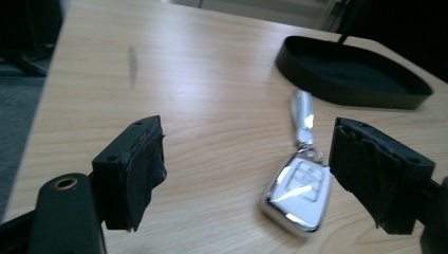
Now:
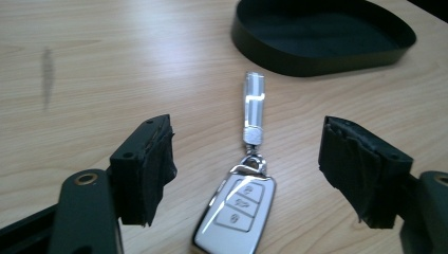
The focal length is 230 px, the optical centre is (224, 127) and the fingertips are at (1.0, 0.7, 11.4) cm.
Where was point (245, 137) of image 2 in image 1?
[300, 136]
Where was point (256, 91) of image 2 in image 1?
[305, 103]
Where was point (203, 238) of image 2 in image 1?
[277, 200]
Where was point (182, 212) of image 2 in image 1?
[247, 185]
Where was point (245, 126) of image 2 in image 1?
[299, 127]
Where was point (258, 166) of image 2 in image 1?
[315, 157]
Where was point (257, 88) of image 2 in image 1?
[306, 101]
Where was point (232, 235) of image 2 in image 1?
[302, 202]
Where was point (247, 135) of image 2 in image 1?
[302, 134]
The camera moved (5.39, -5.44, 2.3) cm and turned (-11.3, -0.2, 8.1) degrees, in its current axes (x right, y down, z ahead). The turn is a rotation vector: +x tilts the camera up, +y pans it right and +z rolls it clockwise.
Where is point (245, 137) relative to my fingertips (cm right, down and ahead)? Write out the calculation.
Match in image 1: (300, 136)
Lens distortion: small
With the camera's turn undone = (300, 136) rotated by (11.3, 0.2, -8.1) degrees = (299, 79)
Parallax in y = 79 - 137 = -58 px
Pixels from centre = 79 - 127 = -48 px
Depth = (focal length · move down - pixels from centre · move ahead) / parallax = (230 · (-5.44) - (-48) · 2.3) / (-58) = (-1251.2 - (-110.4)) / (-58) = -1140.8 / (-58) = 19.7 cm
Right of the camera = (x - centre x) · depth / focal length = (245 - 224) · 19.7 / 230 = 1.8 cm
Down from the camera = (y - centre y) · depth / focal length = (137 - 127) · 19.7 / 230 = 0.9 cm
Offset = (right, down, depth) - fingertips = (1.8, 0.9, 19.7) - (1.0, 0.7, 11.4) = (0.8, 0.2, 8.3) cm
Between the fingers? no
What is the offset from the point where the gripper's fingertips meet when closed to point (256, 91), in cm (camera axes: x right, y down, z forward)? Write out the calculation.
Match in image 1: (305, 103)
Lens distortion: small
With the camera's turn undone = (305, 103) rotated by (11.3, 0.2, -8.1) degrees = (302, 44)
Parallax in y = 44 - 91 = -47 px
Pixels from centre = 44 - 127 = -83 px
Depth = (focal length · move down - pixels from centre · move ahead) / parallax = (230 · (-5.44) - (-83) · 2.3) / (-47) = (-1251.2 - (-190.9)) / (-47) = -1060.3 / (-47) = 22.6 cm
Right of the camera = (x - centre x) · depth / focal length = (256 - 224) · 22.6 / 230 = 3.1 cm
Down from the camera = (y - centre y) · depth / focal length = (91 - 127) · 22.6 / 230 = -3.5 cm
Offset = (right, down, depth) - fingertips = (3.1, -3.5, 22.6) - (1.0, 0.7, 11.4) = (2.1, -4.2, 11.2) cm
Between the fingers? no
